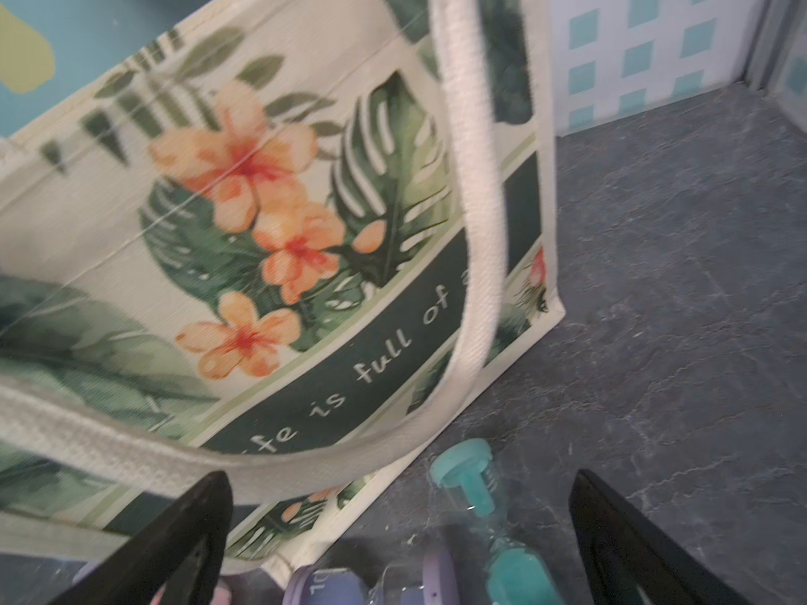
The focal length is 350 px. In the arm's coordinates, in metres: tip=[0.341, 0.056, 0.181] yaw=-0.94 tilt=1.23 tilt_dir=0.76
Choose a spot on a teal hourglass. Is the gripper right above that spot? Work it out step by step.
Teal hourglass: pixel (487, 527)
Spot straight below the gripper: (501, 581)
Error right in the image ≈ -0.004 m
Error up in the image ≈ 0.027 m
Image right, in the arm's axes = (cos(yaw), sin(yaw)) = (cos(-0.94), sin(-0.94)) = (0.590, -0.808)
Image up, in the arm's axes = (-sin(yaw), cos(yaw)) = (0.808, 0.590)
Move = error right * image right + error up * image up = -0.004 * (0.590, -0.808) + 0.027 * (0.808, 0.590) = (0.019, 0.019) m
Goal = tip + move = (0.341, 0.056) + (0.019, 0.019) = (0.360, 0.075) m
Length of the move = sqrt(0.019^2 + 0.019^2) = 0.027 m
Lined up (within 0.02 m)? 0.027 >= 0.02, so no
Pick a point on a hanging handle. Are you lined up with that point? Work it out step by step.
Hanging handle: pixel (472, 214)
Spot straight below the gripper: (501, 581)
Error right in the image ≈ 0.033 m (measured in the arm's xy plane; from this camera angle, the point appears left of the landing spot)
Error up in the image ≈ 0.093 m
Image right, in the arm's axes = (cos(yaw), sin(yaw)) = (cos(-0.94), sin(-0.94)) = (0.590, -0.808)
Image up, in the arm's axes = (-sin(yaw), cos(yaw)) = (0.808, 0.590)
Move = error right * image right + error up * image up = 0.033 * (0.590, -0.808) + 0.093 * (0.808, 0.590) = (0.095, 0.028) m
Goal = tip + move = (0.341, 0.056) + (0.095, 0.028) = (0.436, 0.084) m
Length of the move = sqrt(0.095^2 + 0.028^2) = 0.099 m
Lined up (within 0.02 m)? 0.099 >= 0.02, so no
